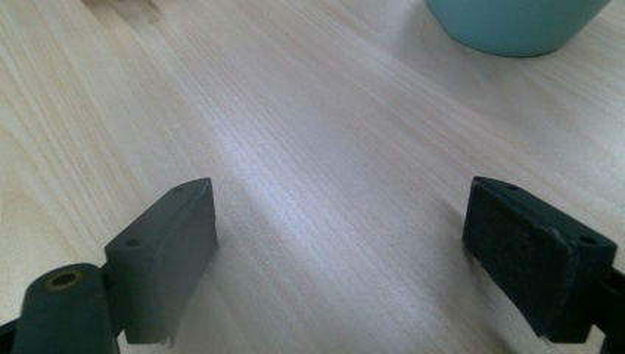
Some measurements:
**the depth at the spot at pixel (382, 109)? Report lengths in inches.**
about 5.0 in

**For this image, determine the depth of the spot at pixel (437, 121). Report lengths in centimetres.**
about 12.5 cm

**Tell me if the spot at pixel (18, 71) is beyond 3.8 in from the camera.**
yep

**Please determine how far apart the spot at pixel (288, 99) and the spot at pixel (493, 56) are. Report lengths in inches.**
about 3.7 in

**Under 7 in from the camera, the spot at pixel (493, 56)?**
yep

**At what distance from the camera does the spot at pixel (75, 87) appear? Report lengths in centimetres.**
about 13.4 cm

